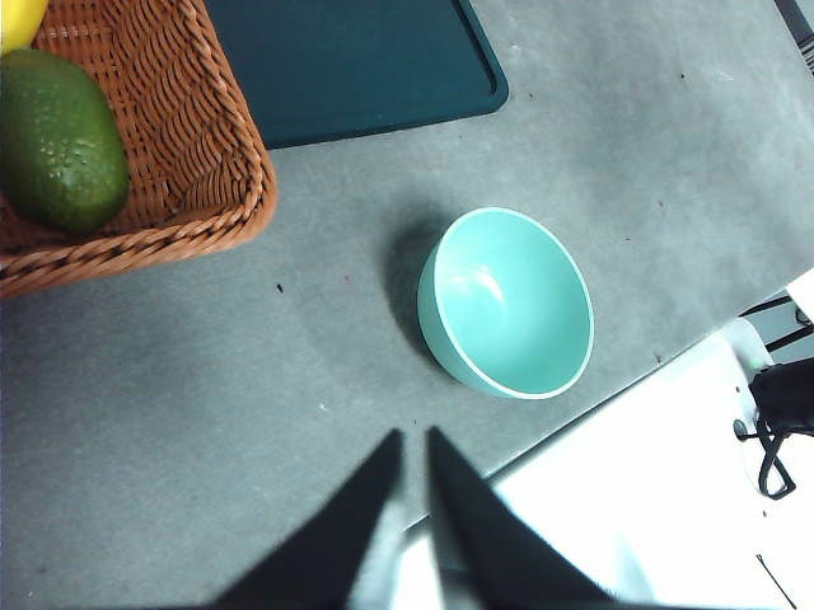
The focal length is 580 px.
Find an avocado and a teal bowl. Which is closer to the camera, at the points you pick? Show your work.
Avocado: at (64, 164), depth ≈ 23.6 cm
Teal bowl: at (504, 301), depth ≈ 40.5 cm
Compare the depths: 23.6 < 40.5
Closer to the camera: avocado
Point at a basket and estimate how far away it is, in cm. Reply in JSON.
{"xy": [201, 197], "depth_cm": 29.3}
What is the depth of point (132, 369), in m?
0.279
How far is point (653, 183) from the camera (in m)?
0.556
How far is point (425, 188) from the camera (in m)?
0.410
